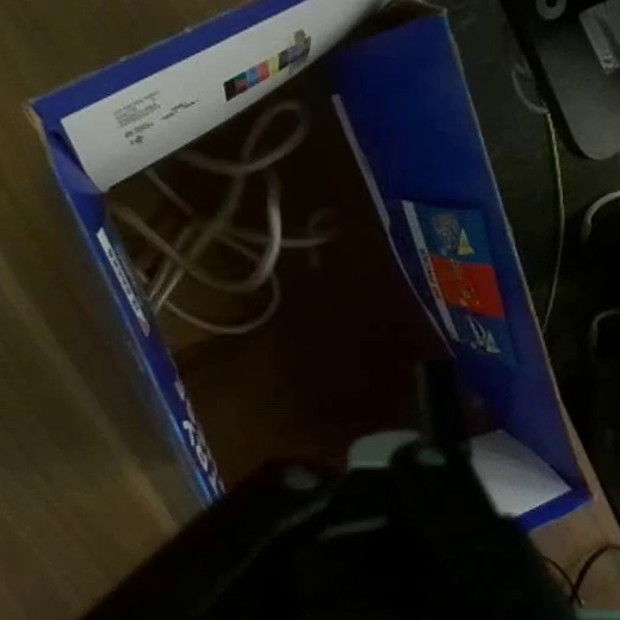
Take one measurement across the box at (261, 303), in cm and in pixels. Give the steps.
Real size ≈ 16.2 cm
Endpoints: (131, 351), (504, 215)
Size in the image = √((504 − 131)² + (351 − 215)²) = 397 px
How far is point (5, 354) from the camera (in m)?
0.526
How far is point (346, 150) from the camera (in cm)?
57.0
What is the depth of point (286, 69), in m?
0.370
